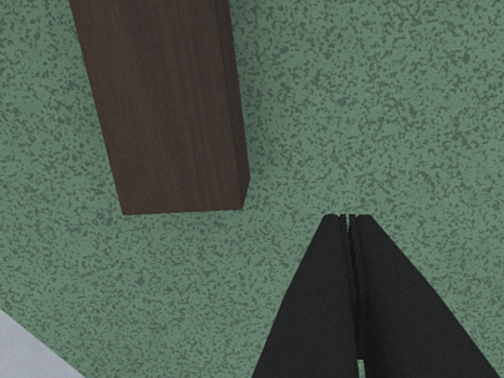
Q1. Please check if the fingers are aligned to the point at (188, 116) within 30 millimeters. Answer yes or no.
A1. no

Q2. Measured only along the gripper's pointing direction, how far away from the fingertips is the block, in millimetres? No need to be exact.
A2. The forward distance from the fingertips along the approach axis to the block is 48 millimeters.

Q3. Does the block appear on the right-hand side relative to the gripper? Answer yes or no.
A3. no

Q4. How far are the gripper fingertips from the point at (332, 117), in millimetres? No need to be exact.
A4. The point at (332, 117) is located 75 millimeters from the end effector's fingertips.

